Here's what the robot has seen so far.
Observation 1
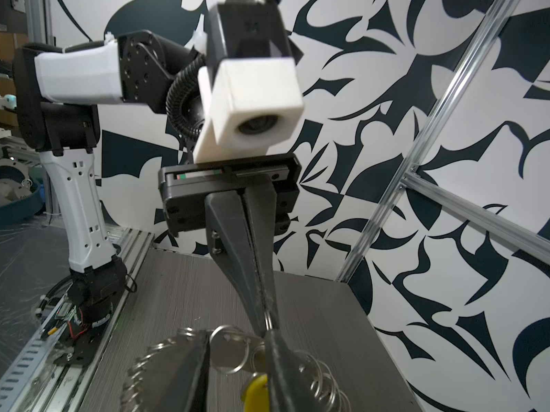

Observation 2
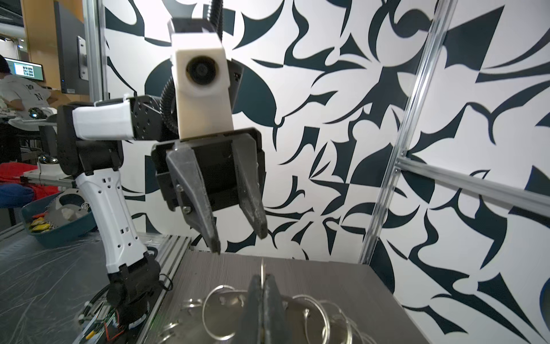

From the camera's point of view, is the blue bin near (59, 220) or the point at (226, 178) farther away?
The blue bin near (59, 220).

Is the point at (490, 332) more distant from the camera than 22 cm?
Yep.

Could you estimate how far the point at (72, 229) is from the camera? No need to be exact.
Approx. 62 cm.

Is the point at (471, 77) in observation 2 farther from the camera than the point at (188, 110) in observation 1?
Yep.

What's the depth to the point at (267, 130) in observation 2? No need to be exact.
Approx. 67 cm.

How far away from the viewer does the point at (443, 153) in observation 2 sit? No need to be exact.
Approx. 57 cm.

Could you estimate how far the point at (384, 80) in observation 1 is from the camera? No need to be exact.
Approx. 68 cm.

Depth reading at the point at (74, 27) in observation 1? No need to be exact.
Approx. 48 cm.

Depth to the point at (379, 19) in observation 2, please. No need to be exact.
Approx. 61 cm.

